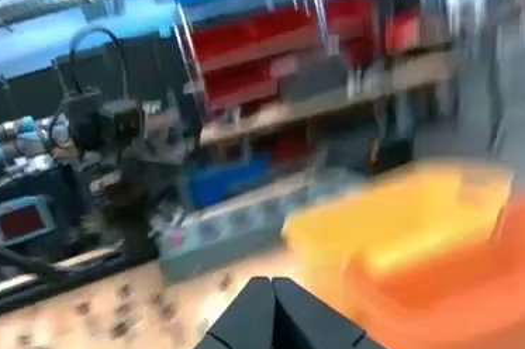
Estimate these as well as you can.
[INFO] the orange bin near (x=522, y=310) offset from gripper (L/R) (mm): right by 156
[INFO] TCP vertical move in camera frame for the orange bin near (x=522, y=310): down
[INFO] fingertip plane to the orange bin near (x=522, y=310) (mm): 127
